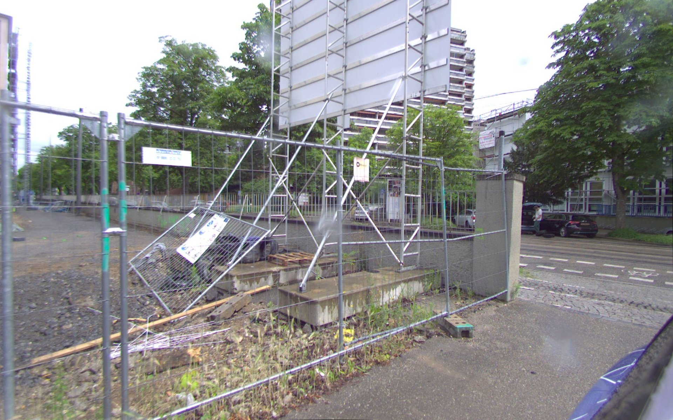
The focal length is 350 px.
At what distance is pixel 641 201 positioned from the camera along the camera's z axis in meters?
30.2

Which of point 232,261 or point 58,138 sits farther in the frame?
point 58,138

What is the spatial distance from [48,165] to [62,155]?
1181 inches

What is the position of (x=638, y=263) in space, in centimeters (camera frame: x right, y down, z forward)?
(936, 169, 1062)

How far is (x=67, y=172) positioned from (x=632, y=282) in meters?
67.3

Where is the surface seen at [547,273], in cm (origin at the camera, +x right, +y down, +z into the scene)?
(558, 168, 899)

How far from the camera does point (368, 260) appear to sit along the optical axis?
7512mm

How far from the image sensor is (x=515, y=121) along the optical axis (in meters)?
37.9

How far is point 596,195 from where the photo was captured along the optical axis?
31144 millimetres

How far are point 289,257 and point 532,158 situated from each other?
25.5m

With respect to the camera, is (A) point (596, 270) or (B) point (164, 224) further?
(B) point (164, 224)

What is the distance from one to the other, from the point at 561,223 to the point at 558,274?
14691 mm

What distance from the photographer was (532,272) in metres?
8.92

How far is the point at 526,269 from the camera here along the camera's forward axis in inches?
368

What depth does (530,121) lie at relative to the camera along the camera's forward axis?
851 inches

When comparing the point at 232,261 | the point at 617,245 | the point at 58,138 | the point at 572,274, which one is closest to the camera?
the point at 232,261

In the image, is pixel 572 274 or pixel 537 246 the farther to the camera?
pixel 537 246

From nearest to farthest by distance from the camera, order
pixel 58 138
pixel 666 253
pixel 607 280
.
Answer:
pixel 607 280, pixel 666 253, pixel 58 138

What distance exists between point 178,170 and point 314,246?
69.5 feet

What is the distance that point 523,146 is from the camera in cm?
2695

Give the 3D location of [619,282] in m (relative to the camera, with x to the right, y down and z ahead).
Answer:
(6.81, 1.74, 8.23)

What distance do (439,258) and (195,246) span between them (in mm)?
4602

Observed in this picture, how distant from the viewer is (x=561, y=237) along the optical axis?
20044mm
